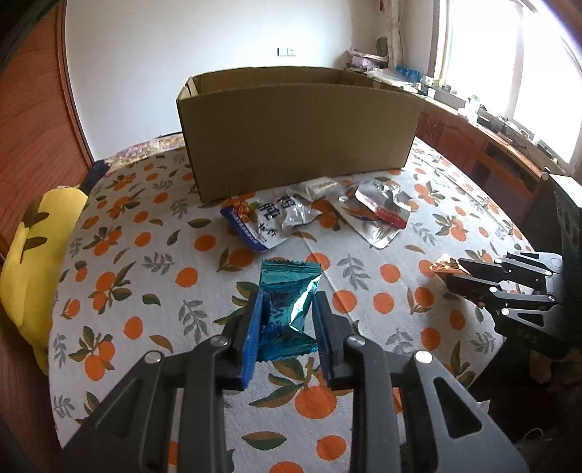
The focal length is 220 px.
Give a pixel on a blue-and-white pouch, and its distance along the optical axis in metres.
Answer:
[266, 222], 0.201 metres

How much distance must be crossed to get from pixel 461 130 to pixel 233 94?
143.8cm

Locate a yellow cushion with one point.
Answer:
(29, 255)

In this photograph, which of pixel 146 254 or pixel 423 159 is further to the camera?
pixel 423 159

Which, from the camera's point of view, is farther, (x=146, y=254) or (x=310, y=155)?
(x=310, y=155)

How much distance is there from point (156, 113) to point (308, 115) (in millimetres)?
1938

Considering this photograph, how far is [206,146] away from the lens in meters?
0.19

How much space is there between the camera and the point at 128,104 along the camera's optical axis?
123.3 centimetres

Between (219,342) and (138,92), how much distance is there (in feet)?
6.82

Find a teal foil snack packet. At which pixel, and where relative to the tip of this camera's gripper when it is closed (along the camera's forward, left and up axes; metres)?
(287, 291), offset (-0.011, 0.001, 0.007)

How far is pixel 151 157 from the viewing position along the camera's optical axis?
319mm

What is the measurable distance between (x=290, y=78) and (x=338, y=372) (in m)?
0.45

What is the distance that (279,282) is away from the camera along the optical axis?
0.400ft

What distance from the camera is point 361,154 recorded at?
262 mm

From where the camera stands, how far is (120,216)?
0.22 metres

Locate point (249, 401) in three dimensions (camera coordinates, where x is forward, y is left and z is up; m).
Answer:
(0.115, 0.025, -0.102)

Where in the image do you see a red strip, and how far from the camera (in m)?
(394, 219), 0.215 m

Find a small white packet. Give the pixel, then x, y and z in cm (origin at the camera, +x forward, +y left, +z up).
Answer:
(317,187), at (23.2, -2.9, 5.7)

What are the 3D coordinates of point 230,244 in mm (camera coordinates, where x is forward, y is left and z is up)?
(200, 54, -3)

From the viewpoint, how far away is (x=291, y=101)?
0.592ft

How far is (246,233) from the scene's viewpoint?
19.2cm

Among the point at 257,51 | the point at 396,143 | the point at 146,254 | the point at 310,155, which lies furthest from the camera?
the point at 257,51

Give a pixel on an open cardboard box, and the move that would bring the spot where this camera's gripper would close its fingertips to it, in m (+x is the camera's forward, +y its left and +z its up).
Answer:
(298, 127), offset (0.075, -0.010, 0.150)
